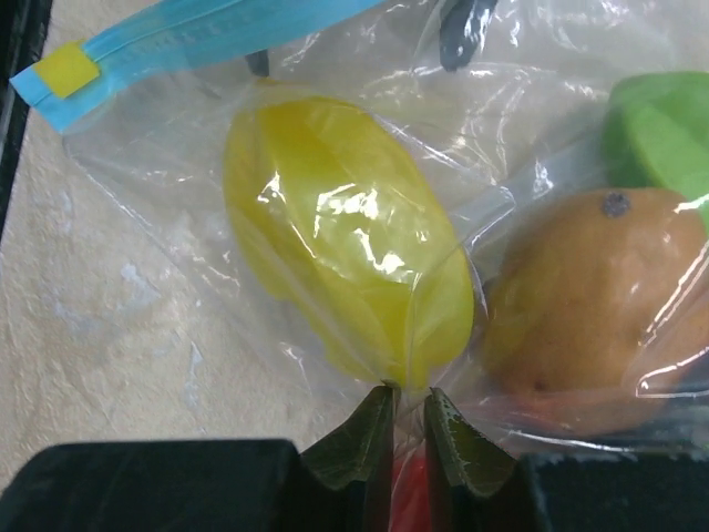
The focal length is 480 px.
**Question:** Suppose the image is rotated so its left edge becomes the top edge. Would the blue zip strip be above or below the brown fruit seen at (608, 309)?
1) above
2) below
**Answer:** 1) above

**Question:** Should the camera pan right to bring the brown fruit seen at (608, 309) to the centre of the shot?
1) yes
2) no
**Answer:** 1) yes

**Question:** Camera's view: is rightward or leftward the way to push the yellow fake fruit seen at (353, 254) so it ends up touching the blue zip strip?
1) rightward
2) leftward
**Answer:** 2) leftward

